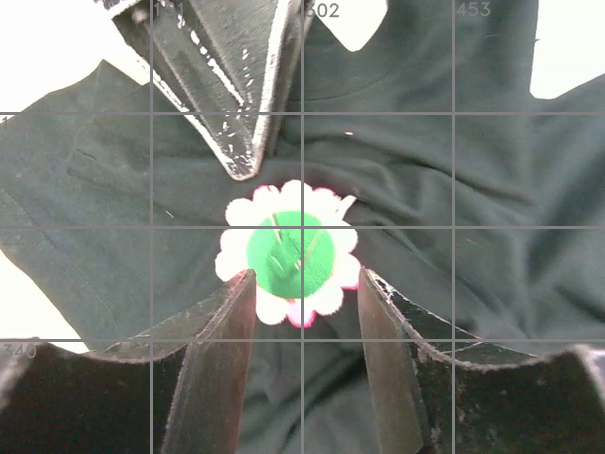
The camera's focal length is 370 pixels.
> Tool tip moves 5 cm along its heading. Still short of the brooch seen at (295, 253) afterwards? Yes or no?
No
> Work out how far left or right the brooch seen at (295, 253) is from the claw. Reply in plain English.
Laterally, the brooch seen at (295, 253) lies away from the gripper tips by 0.5 cm to the left.
